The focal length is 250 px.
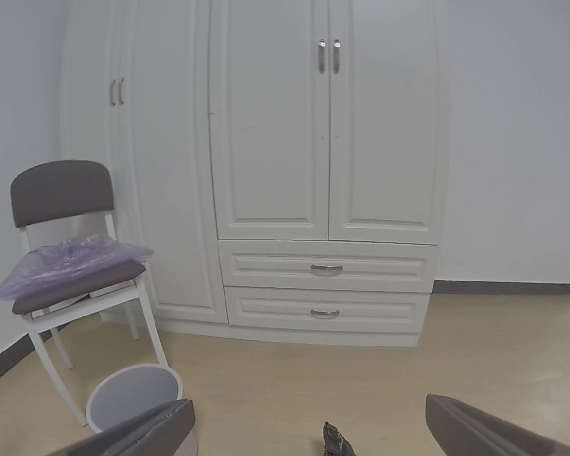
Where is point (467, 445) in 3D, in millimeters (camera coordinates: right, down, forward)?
(56, 64, 47)

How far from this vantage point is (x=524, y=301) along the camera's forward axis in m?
1.17

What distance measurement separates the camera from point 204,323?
1015 millimetres

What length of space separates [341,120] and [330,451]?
0.89 meters

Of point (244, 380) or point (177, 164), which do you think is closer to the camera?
point (244, 380)

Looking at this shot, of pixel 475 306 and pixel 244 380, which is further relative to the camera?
pixel 475 306

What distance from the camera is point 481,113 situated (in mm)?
1117

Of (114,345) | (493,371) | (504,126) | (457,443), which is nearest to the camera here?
(457,443)

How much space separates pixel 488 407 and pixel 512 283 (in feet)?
3.75

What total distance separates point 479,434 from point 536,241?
1904 mm

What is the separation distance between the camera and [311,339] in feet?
3.11

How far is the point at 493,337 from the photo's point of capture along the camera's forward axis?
874 mm

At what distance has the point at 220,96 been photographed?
0.81 meters

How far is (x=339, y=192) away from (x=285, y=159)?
205 mm

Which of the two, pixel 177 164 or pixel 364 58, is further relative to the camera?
pixel 177 164

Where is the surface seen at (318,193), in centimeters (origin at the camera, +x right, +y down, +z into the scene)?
(10.8, -11.4, 83.0)

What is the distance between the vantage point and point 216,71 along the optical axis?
2.621 feet

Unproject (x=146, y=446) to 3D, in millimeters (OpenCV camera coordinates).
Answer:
(-43, 61, 51)

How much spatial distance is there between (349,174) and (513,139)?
117.2 cm

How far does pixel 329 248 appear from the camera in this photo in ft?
2.79

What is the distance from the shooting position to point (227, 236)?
0.91 m

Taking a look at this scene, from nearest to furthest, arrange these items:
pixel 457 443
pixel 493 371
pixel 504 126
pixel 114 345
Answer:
pixel 457 443 < pixel 493 371 < pixel 114 345 < pixel 504 126

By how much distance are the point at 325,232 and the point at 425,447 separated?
2.389ft
